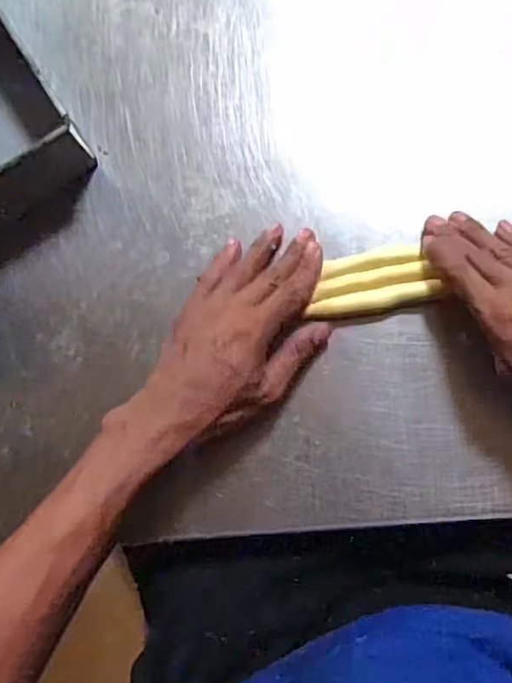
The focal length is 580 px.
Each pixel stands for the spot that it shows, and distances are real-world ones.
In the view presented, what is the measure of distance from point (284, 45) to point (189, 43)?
0.08 m

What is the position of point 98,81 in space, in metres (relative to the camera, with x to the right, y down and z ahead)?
(-0.125, -0.209, 0.494)

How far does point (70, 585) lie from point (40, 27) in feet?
1.43

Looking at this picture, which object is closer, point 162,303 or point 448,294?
point 448,294

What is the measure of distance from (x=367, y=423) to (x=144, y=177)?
0.848 feet

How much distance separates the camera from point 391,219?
440mm

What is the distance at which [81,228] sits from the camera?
1.540ft

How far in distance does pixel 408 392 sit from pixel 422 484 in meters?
0.07

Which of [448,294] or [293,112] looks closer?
[448,294]

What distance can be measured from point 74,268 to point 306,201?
18.6cm

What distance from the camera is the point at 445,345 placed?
406mm

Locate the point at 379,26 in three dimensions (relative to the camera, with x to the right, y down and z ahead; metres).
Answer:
(0.101, -0.252, 0.472)

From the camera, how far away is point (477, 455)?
0.40 meters

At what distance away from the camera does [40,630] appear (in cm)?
32.5

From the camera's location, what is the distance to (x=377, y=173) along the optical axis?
450 mm

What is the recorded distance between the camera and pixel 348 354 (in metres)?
0.42

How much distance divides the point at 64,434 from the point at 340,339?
0.23m

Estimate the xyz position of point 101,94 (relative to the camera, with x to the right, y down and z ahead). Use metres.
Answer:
(-0.122, -0.197, 0.491)

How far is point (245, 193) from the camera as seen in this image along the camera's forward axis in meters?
0.46

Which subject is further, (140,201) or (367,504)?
(140,201)

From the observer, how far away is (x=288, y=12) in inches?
19.03
